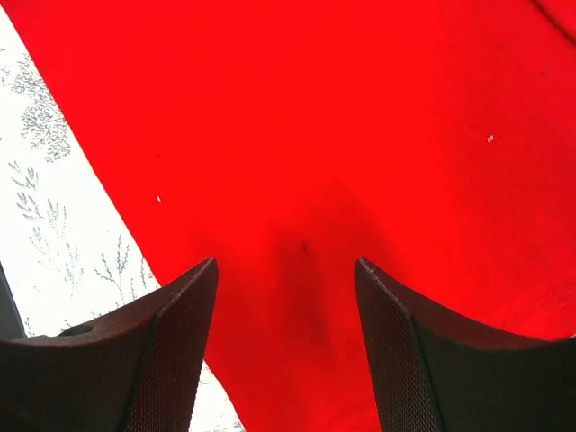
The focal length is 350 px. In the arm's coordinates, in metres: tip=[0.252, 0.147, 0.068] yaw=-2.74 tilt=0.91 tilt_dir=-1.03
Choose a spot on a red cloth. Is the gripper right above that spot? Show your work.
Red cloth: at (307, 137)
Where the gripper would land: (303, 255)
Gap right in the image ≈ 0.003 m
Gap up in the image ≈ 0.067 m
Image right, in the arm's axes = (cos(yaw), sin(yaw)) = (cos(-2.74), sin(-2.74)) = (-0.920, -0.391)
Image up, in the arm's axes = (-sin(yaw), cos(yaw)) = (0.391, -0.920)
Move = gap right × image right + gap up × image up = 0.003 × (-0.920, -0.391) + 0.067 × (0.391, -0.920) = (0.023, -0.063) m
Target = tip + move = (0.252, 0.147) + (0.023, -0.063) = (0.275, 0.084) m
Distance to move = √(0.023² + (-0.063)²) = 0.067 m
Lined up (within 0.02 m)? 0.067 ≥ 0.02, so no
